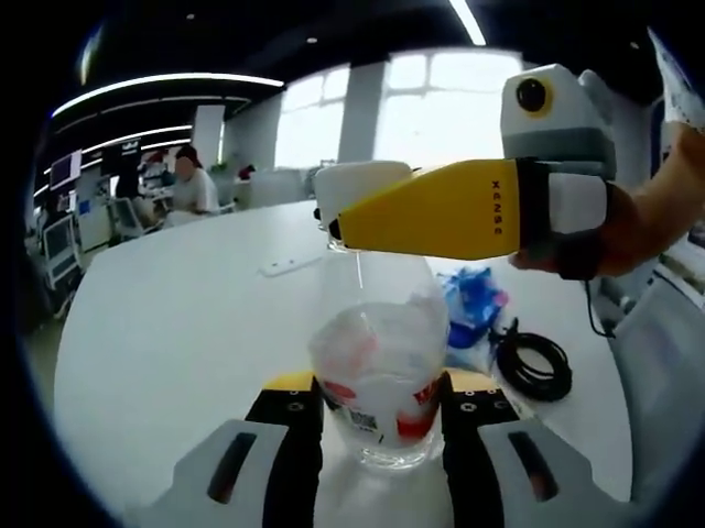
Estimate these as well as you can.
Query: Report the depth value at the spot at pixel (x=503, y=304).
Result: 31.2 centimetres
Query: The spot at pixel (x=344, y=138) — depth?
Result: 288.6 centimetres
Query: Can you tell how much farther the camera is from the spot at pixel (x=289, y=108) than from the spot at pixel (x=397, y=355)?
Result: 320.8 centimetres
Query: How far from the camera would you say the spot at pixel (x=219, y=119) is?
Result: 357.6 centimetres
